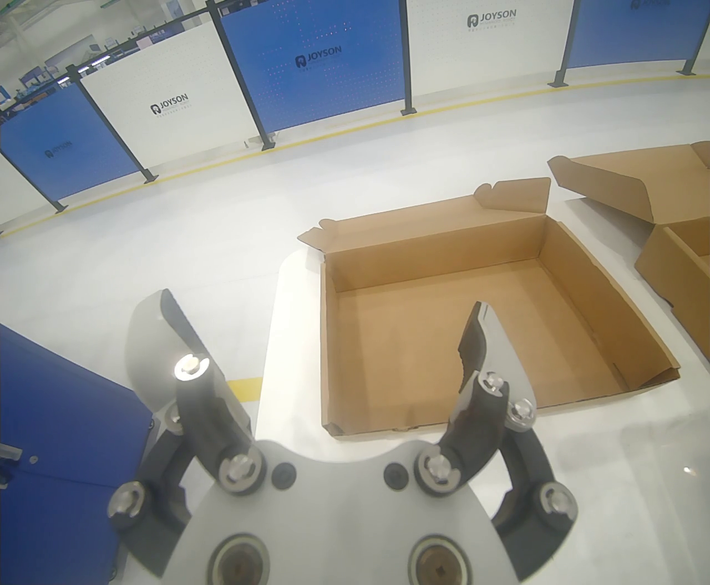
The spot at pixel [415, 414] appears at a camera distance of 0.28 meters.
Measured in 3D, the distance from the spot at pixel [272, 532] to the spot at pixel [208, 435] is 0.03 meters.
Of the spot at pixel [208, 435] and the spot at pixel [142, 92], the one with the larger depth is the spot at pixel [142, 92].
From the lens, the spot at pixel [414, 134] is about 2.37 meters away.
